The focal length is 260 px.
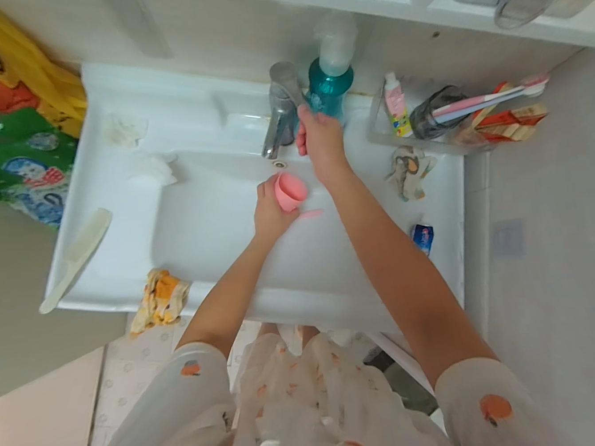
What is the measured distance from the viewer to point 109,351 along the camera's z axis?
1.219m

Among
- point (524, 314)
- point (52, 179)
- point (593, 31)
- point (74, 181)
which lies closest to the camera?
point (593, 31)

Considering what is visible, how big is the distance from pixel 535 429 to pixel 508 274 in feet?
1.129

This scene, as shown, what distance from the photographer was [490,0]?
23.0 cm

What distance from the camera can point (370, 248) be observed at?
33.9 centimetres

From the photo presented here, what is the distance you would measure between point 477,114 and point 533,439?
47.5cm

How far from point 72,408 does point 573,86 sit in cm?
250.8

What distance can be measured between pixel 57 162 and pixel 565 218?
3.317 feet

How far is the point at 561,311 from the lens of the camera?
0.379 metres

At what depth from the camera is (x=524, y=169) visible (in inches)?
18.00

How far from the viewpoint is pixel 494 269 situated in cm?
48.8

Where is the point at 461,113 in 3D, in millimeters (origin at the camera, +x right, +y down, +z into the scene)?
(294, -196, 460)

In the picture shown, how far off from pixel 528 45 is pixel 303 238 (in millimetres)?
516

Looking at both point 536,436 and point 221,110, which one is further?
point 221,110

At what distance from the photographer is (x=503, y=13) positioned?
0.228 metres

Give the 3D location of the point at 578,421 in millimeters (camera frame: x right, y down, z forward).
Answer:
(373, 264, 339)

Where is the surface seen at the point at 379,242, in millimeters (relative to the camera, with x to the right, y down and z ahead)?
(105, 26, 328)

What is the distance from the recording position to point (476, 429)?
211 mm

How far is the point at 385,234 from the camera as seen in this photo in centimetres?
32.2

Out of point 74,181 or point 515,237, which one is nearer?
point 515,237

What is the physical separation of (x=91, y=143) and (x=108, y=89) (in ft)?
0.381

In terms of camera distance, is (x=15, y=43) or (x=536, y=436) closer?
(x=536, y=436)

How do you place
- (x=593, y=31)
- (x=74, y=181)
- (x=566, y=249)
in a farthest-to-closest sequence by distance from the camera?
1. (x=74, y=181)
2. (x=566, y=249)
3. (x=593, y=31)
